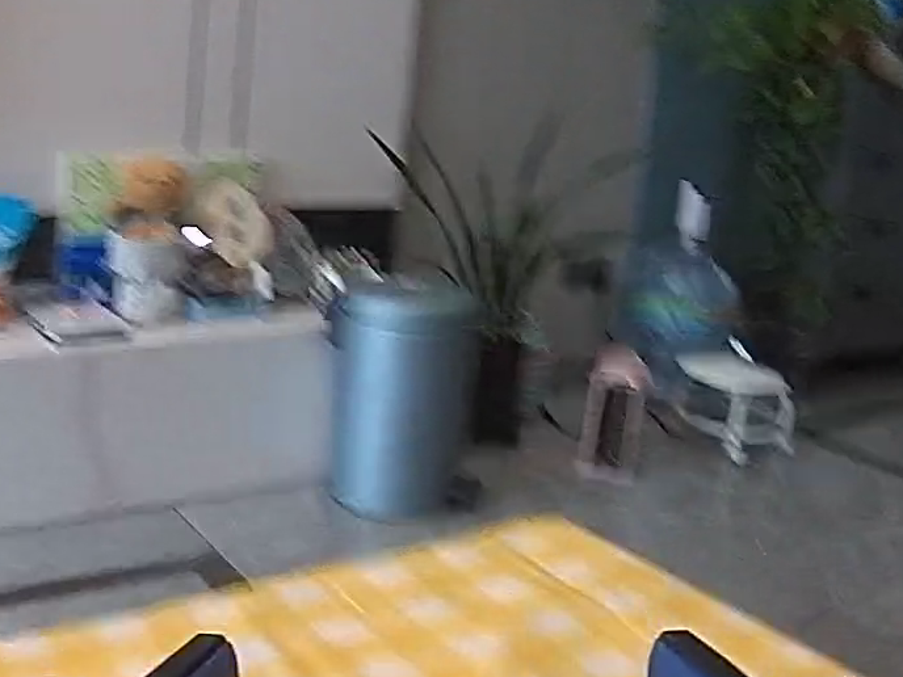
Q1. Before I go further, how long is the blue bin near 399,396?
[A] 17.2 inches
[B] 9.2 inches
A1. [A] 17.2 inches

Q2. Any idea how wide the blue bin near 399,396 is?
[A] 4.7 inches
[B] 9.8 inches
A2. [B] 9.8 inches

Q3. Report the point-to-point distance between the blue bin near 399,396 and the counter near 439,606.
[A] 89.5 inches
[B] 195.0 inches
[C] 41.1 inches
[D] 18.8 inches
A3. [C] 41.1 inches

